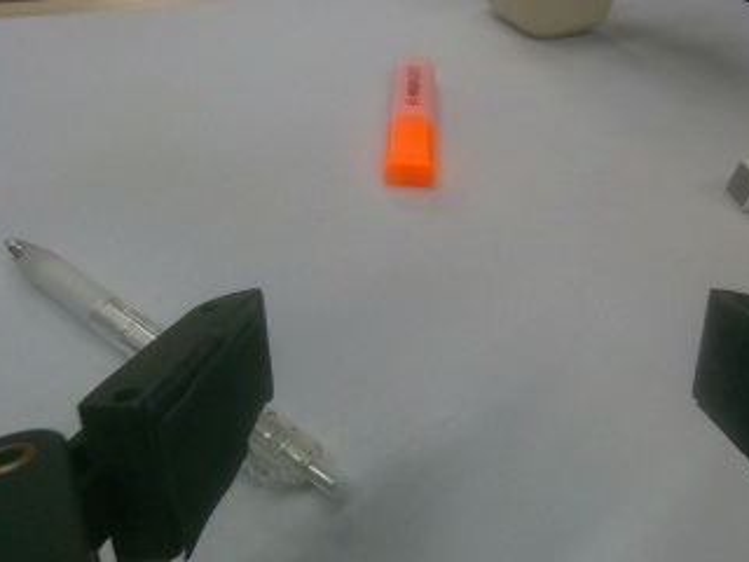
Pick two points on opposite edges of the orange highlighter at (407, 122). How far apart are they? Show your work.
Actual span ≈ 2.2 cm
Opposite edges: (389, 122), (434, 122)
Span in the image = 434 − 389 = 45 px
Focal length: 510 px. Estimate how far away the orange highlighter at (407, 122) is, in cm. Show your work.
Depth = focal length × actual span / span in the image = 510 × 2.2 / 45 = 24.9 cm
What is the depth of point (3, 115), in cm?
24.1
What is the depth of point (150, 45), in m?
0.310
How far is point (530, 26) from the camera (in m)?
0.387
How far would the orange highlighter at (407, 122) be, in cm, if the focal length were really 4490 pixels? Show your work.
Depth = focal length × actual span / span in the image = 4490 × 2.2 / 45 = 219.5 cm
